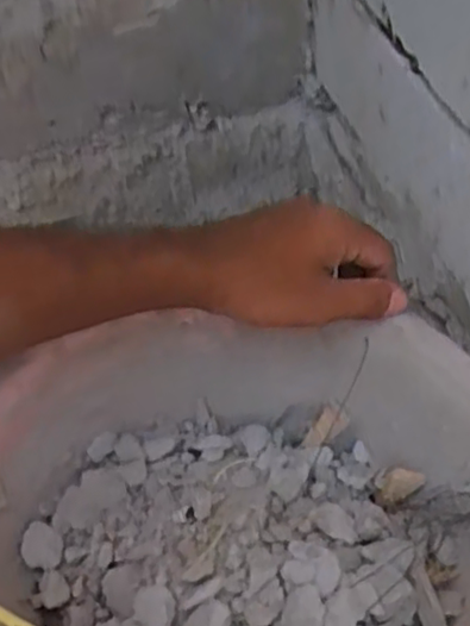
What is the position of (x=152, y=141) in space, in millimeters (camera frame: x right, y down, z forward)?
(-82, -167, 793)

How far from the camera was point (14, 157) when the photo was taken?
2.471ft

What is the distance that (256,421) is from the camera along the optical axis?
51.6 centimetres

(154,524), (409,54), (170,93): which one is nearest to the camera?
(154,524)

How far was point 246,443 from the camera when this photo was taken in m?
0.494

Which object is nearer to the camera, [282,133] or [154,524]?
[154,524]

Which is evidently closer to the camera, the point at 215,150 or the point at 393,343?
the point at 393,343

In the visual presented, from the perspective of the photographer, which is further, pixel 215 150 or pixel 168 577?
pixel 215 150

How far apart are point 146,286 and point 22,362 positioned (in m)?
0.094

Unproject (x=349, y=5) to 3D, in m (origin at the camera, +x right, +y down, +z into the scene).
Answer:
(0.091, -0.247, 0.670)

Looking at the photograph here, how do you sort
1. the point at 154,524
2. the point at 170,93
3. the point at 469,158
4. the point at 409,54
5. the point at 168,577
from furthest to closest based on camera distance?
the point at 170,93 > the point at 409,54 > the point at 469,158 > the point at 154,524 > the point at 168,577

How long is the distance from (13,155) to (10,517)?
42.9cm

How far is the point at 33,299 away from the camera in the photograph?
368mm

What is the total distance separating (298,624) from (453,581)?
3.81 inches

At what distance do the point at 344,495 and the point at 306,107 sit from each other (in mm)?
478

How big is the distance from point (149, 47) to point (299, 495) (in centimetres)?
46.6

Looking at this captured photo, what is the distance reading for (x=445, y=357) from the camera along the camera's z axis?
0.434m

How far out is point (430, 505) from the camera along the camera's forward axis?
44.2 cm

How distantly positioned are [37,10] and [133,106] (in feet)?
0.396

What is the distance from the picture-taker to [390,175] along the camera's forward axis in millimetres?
644

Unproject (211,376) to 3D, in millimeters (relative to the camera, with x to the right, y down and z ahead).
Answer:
(-16, 42, 508)

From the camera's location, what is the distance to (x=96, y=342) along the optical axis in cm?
47.3

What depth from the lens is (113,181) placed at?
791mm
